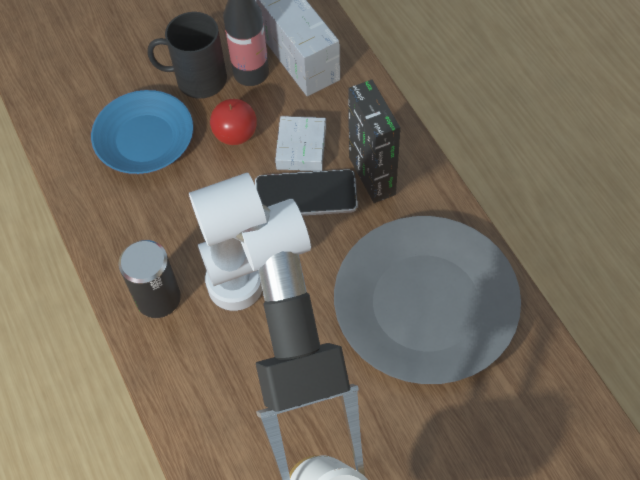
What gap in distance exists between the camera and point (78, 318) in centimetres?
216.8

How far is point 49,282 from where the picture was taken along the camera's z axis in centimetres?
221.5

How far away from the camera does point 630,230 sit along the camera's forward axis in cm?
223.1

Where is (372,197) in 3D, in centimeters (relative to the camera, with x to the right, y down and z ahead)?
(8.0, -6.5, 145.5)

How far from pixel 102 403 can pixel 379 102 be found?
3.500 feet

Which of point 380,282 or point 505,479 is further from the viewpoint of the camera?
point 380,282

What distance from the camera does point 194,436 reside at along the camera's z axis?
1.29 m

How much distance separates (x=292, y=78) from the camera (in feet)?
5.20

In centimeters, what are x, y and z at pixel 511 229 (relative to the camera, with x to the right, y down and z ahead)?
(44.9, -2.5, 224.3)

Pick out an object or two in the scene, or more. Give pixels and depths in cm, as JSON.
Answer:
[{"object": "mug", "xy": [193, 66], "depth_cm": 150.0}, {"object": "can", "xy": [150, 278], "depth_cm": 127.7}]

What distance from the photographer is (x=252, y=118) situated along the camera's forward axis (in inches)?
58.53

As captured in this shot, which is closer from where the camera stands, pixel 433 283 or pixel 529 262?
pixel 433 283

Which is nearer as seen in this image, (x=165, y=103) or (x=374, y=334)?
(x=374, y=334)

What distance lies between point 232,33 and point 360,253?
1.302 ft

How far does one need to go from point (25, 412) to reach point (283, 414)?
967 millimetres

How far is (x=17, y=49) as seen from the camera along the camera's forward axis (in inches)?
64.39

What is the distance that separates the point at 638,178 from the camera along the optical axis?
229.9cm

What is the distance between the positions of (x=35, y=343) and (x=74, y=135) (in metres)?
0.76
